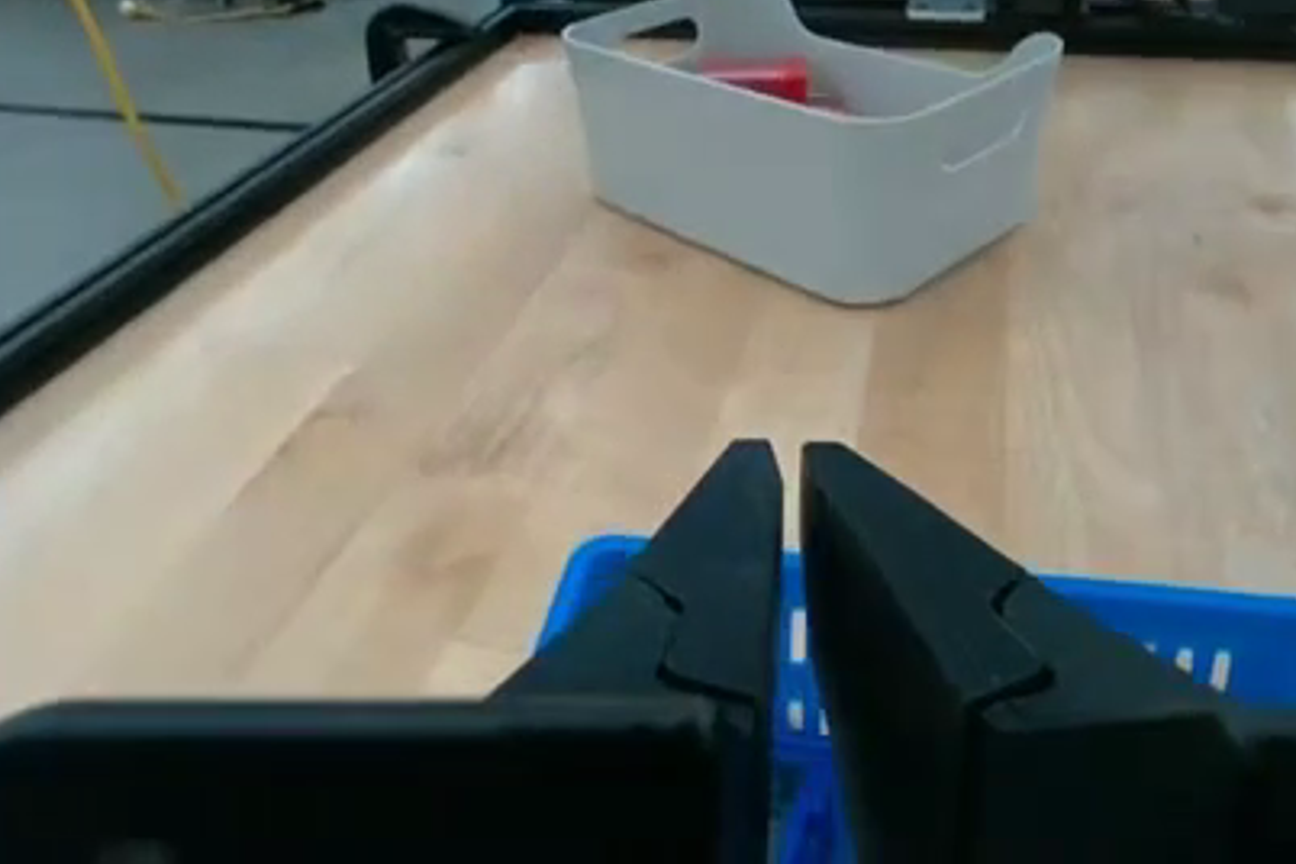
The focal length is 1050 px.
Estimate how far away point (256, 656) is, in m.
0.28
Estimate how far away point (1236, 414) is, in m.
0.35
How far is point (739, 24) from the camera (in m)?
0.55
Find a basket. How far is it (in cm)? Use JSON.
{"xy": [846, 201], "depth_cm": 38.9}
